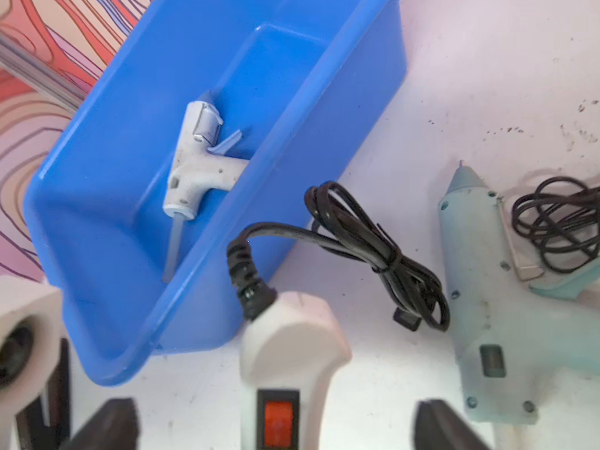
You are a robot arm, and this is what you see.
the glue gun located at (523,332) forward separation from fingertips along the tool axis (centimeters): 11.3
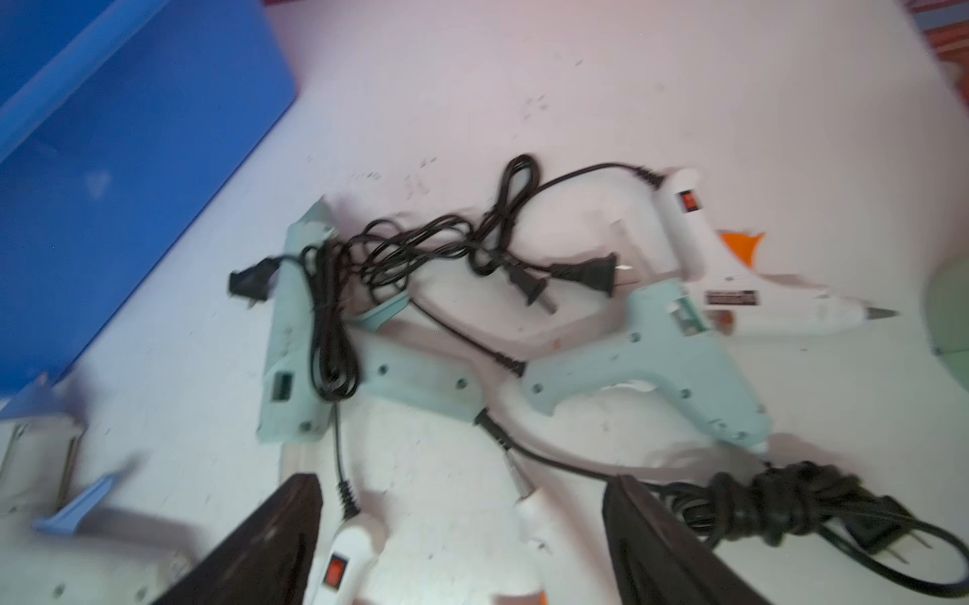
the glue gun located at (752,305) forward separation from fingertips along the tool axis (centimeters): 12.7
